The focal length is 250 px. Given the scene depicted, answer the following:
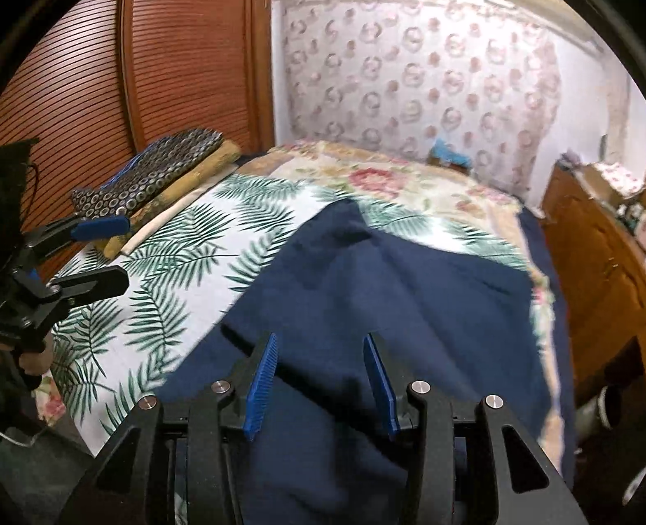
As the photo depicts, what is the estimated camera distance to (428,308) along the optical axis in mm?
183

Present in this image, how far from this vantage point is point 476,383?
5.32 inches

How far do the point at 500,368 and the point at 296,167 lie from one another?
111.2 cm

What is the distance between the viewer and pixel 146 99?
24.49 inches

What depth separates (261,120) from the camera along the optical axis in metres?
1.294

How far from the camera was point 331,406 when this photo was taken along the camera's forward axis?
130 mm

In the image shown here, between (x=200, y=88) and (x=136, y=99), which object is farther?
(x=200, y=88)

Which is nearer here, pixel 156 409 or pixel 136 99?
pixel 156 409

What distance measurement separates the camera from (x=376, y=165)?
122.6 centimetres

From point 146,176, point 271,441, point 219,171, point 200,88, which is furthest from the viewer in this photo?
point 200,88

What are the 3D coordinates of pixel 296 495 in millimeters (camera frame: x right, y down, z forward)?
(-13, 116, 89)

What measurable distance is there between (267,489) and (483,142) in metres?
2.164

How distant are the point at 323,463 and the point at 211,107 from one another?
1256mm

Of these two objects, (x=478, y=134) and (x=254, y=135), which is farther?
(x=478, y=134)

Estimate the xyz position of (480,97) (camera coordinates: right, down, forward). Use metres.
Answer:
(1.158, -1.237, 1.342)

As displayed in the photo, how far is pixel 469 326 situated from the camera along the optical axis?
172 mm

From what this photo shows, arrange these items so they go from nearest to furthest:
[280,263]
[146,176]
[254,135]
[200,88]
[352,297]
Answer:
[352,297] < [280,263] < [146,176] < [200,88] < [254,135]

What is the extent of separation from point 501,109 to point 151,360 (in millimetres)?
2208

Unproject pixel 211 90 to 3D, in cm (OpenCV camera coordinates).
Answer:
(-48.9, -77.7, 88.5)

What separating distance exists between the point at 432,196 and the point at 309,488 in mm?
1084

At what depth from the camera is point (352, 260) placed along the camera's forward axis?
217 mm

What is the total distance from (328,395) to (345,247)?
13.6cm

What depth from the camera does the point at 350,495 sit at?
8.9cm
